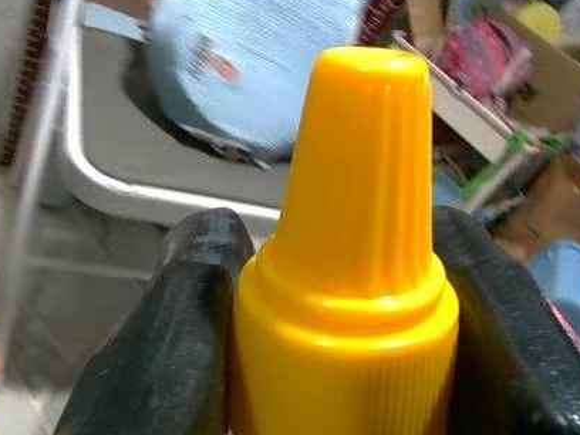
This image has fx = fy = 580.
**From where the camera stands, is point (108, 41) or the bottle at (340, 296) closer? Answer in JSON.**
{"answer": "bottle at (340, 296)"}

